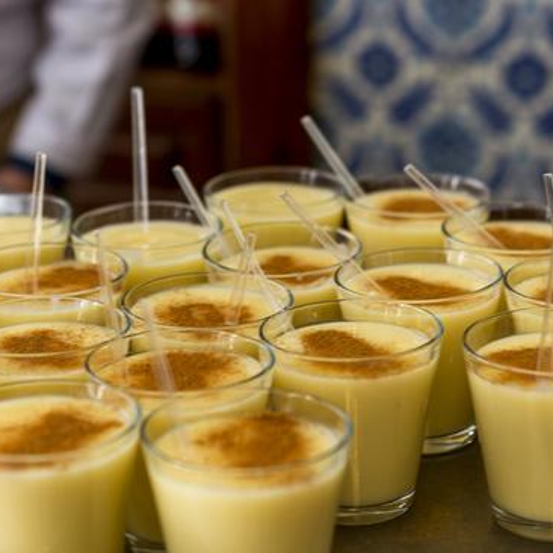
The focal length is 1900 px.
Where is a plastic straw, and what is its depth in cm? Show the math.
Location: (37, 216)
Endpoints: (33, 292), (40, 151)
Apparent span = sqrt((40 - 33)**2 + (292 - 151)**2) = 141 px
Real span ~ 6.6 cm
Depth = focal length * real span / apparent span = 1900 * 6.6 / 141 = 88.9 cm
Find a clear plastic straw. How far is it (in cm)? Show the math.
Location: (139, 154)
Endpoints: (136, 86), (142, 224)
Apparent span = sqrt((142 - 136)**2 + (224 - 86)**2) = 138 px
Real span ~ 6.8 cm
Depth = focal length * real span / apparent span = 1900 * 6.8 / 138 = 93.6 cm
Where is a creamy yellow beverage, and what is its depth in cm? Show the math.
Location: (370, 401)
Endpoints: (337, 321), (405, 509)
Apparent span = sqrt((405 - 337)**2 + (509 - 321)**2) = 200 px
Real span ~ 8.1 cm
Depth = focal length * real span / apparent span = 1900 * 8.1 / 200 = 77.0 cm
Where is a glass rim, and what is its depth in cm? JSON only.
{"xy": [37, 457], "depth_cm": 68.5}
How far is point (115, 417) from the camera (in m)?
0.717
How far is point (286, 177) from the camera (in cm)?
102.0
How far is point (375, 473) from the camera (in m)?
0.768
